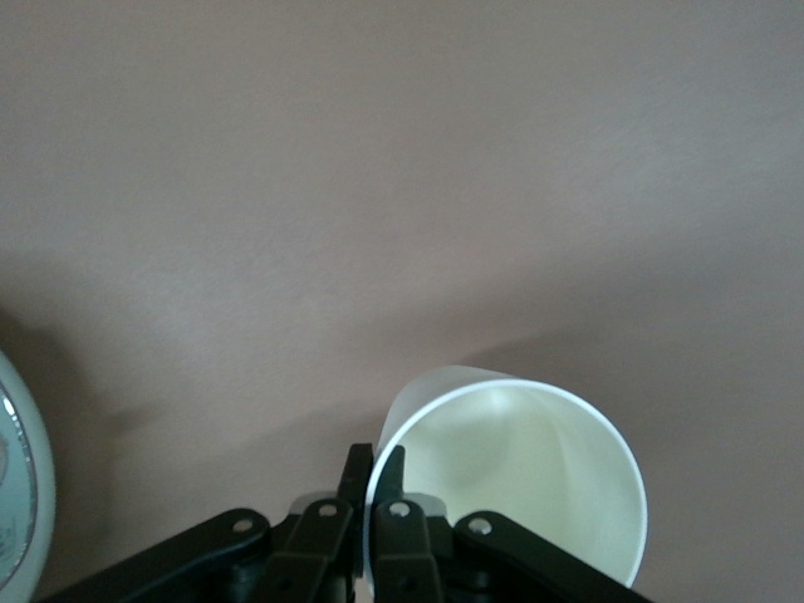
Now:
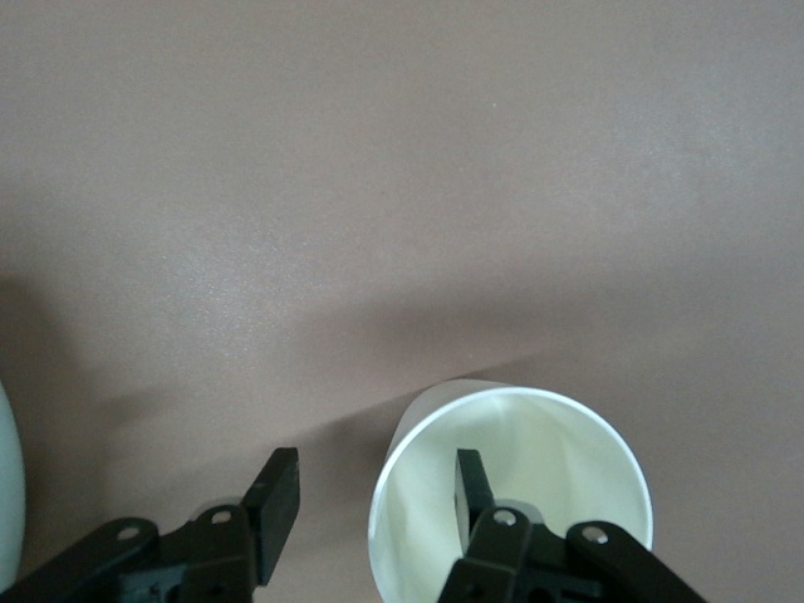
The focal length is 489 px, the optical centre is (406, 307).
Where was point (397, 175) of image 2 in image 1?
[319, 240]
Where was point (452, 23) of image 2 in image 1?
[356, 125]
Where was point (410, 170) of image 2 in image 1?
[328, 236]
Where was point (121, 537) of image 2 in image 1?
on the gripper
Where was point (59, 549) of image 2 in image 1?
[82, 525]
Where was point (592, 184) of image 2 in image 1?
[466, 240]
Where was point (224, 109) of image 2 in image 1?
[189, 198]
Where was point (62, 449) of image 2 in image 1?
[80, 452]
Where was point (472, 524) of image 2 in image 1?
on the gripper
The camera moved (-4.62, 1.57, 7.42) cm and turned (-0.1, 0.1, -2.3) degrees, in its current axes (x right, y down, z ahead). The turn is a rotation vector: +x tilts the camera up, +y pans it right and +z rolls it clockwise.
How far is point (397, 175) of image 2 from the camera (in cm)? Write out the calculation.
Match in image 1: (319, 240)
Lens distortion: small
With the camera's turn undone = (319, 240) rotated by (0.1, -0.1, 2.3) degrees = (321, 236)
Parallax in x = 321 - 397 = -76 px
Pixels from centre = 321 - 406 = -85 px
Depth = (focal length * move right - pixels from centre * move ahead) / parallax = (489 * (-4.62) - (-85) * 7.42) / (-76) = (-2259.18 - (-630.7)) / (-76) = -1628.48 / (-76) = 21.4 cm
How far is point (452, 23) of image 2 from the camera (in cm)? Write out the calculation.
Match in image 1: (356, 125)
Lens distortion: small
With the camera's turn undone = (356, 125) rotated by (0.1, -0.1, 2.3) degrees = (362, 122)
Parallax in y = 122 - 23 = 99 px
Pixels from centre = 122 - 307 = -185 px
Depth = (focal length * move down - pixels from centre * move ahead) / parallax = (489 * 1.57 - (-185) * 7.42) / 99 = (767.73 - (-1372.7)) / 99 = 2140.43 / 99 = 21.6 cm
